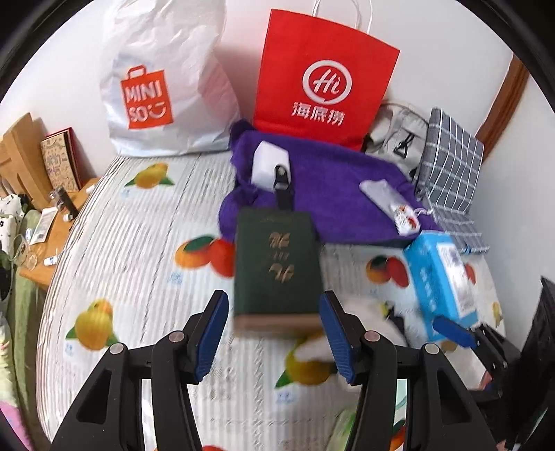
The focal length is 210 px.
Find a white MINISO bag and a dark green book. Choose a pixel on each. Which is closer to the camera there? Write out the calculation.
White MINISO bag: pixel (168, 96), depth: about 21.5 cm
Dark green book: pixel (278, 274), depth: about 17.8 cm
Compare the depths: 17.8 < 21.5
Closer: dark green book
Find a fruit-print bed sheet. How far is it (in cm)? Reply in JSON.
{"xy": [145, 257], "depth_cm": 22.5}
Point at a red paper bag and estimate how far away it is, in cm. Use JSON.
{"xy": [324, 74], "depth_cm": 26.7}
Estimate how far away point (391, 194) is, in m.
0.356
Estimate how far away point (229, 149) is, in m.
0.360
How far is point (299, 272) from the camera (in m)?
0.183
